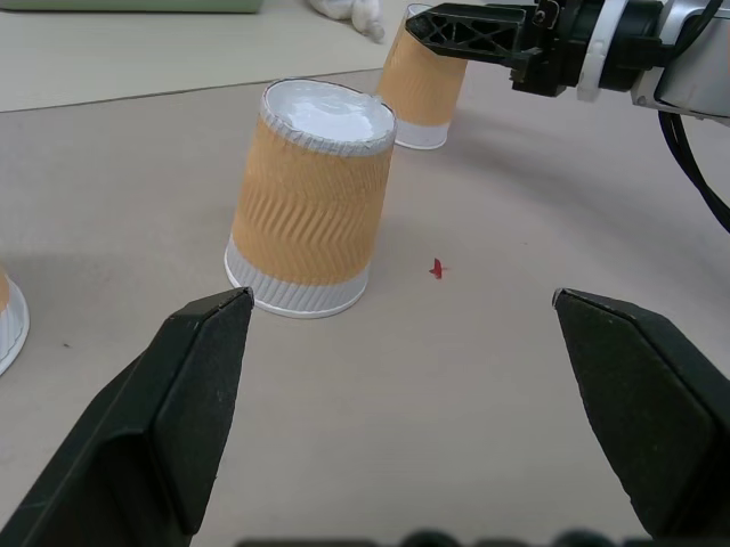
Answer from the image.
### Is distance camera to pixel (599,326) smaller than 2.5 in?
no

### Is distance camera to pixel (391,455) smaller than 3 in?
no

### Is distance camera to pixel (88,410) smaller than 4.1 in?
yes

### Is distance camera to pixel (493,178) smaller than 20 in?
yes

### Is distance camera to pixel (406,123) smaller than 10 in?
no

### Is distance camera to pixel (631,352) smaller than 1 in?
no

